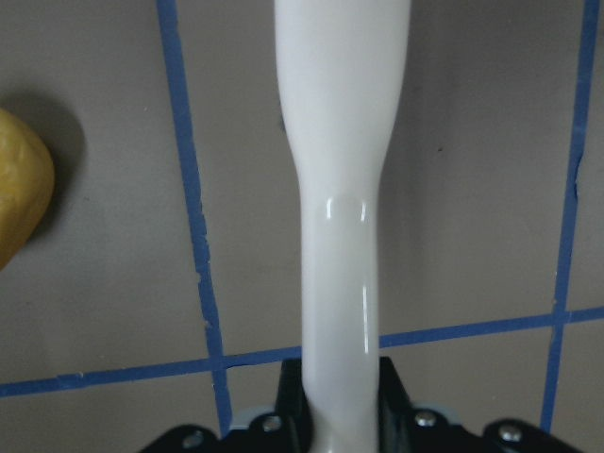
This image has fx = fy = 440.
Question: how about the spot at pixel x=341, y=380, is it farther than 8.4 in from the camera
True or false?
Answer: False

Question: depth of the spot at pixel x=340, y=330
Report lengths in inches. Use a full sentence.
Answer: Measured from the camera, the spot at pixel x=340, y=330 is 5.2 in away.

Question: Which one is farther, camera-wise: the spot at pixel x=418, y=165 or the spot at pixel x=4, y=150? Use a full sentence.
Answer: Of the two, the spot at pixel x=418, y=165 and the spot at pixel x=4, y=150, the farther is the spot at pixel x=418, y=165.

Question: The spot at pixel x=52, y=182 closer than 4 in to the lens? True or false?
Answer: False

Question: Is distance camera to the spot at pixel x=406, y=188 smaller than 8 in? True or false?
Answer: False

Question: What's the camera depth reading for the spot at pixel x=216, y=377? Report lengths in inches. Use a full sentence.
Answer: The image puts the spot at pixel x=216, y=377 at a depth of 11.8 in.

